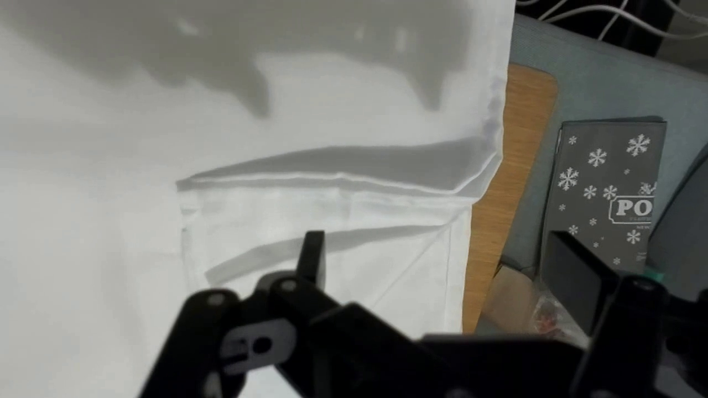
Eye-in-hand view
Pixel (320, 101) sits 22.7 cm from the camera.
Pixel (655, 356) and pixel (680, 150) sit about 74.1 cm from each other.
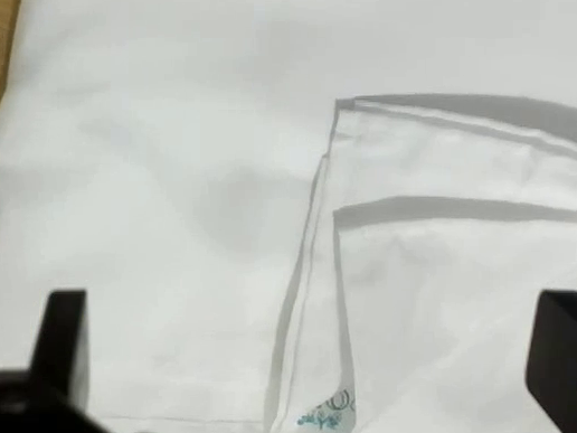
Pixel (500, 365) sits 46.5 cm from the camera.
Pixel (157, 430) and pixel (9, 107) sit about 20.7 cm from each other.
